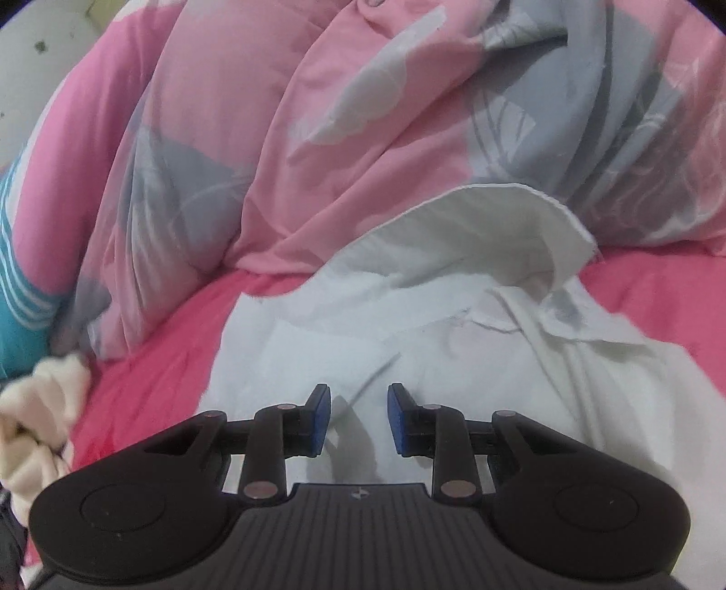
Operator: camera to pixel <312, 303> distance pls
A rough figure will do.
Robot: Approx. 21 centimeters
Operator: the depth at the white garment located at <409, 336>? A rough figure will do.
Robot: Approx. 17 centimeters
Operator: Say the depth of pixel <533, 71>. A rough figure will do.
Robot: Approx. 10 centimeters
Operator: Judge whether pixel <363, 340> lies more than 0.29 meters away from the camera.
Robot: No
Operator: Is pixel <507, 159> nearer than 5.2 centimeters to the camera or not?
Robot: No
